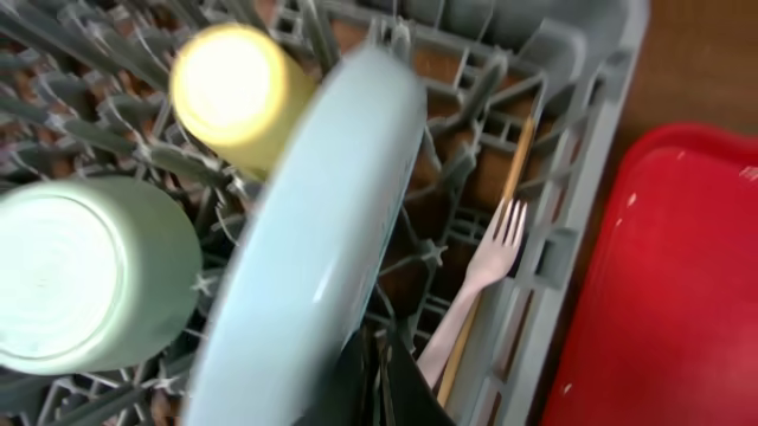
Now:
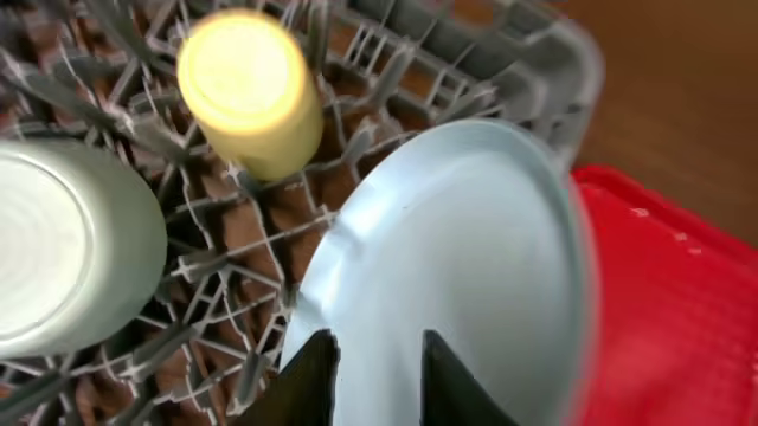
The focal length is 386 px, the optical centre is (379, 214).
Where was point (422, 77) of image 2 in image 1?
[450, 61]
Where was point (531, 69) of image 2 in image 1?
[565, 23]
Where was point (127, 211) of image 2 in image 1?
[155, 233]
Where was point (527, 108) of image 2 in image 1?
[568, 69]
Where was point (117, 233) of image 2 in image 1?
[145, 255]
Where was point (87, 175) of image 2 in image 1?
[116, 205]
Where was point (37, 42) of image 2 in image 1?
[97, 96]
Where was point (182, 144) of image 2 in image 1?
[215, 167]
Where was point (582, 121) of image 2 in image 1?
[627, 70]
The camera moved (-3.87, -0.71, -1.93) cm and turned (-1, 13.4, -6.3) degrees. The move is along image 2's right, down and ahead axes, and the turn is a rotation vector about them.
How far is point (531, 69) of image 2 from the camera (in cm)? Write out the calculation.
Same point in image 1: (565, 23)
Lens distortion: small
With the camera's turn undone = (565, 23) rotated by (1, -13.4, 6.3) degrees = (483, 46)
Parallax in x = 483 − 531 = -48 px
Pixels from centre = 483 − 379 = 104 px
Depth = (focal length × move right − pixels from centre × move ahead) / parallax = (386 × (-3.87) − 104 × (-1.93)) / (-48) = (-1493.82 − (-200.72)) / (-48) = -1293.1 / (-48) = 26.9 cm
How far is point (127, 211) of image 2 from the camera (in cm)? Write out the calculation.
Same point in image 1: (155, 233)
Lens distortion: small
With the camera's turn undone = (155, 233) rotated by (1, -13.4, 6.3) degrees = (12, 194)
Parallax in x = 12 − 127 = -115 px
Pixels from centre = 12 − 379 = -367 px
Depth = (focal length × move right − pixels from centre × move ahead) / parallax = (386 × (-3.87) − (-367) × (-1.93)) / (-115) = (-1493.82 − 708.31) / (-115) = -2202.13 / (-115) = 19.1 cm
